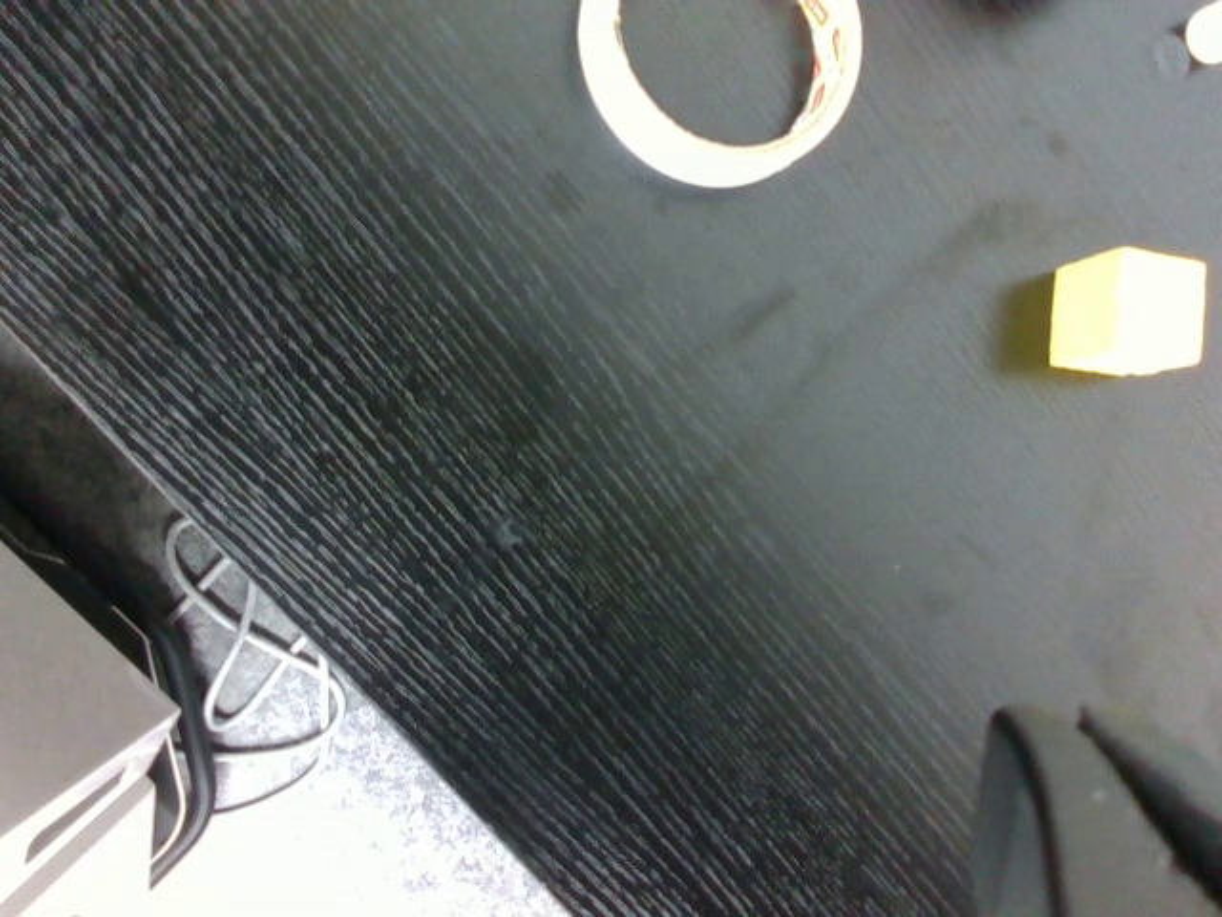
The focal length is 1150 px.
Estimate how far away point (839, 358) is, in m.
0.413
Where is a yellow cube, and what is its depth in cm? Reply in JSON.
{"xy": [1129, 308], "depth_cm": 41.0}
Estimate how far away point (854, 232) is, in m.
0.417
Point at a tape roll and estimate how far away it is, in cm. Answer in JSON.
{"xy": [722, 85], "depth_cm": 40.5}
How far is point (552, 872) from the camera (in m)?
0.375
